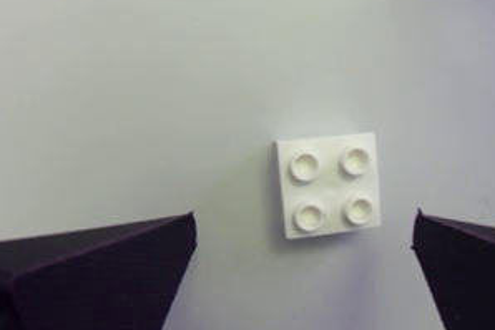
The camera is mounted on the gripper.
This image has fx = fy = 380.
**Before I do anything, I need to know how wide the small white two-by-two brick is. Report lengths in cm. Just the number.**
3.3

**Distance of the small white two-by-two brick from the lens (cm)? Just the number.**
12.7

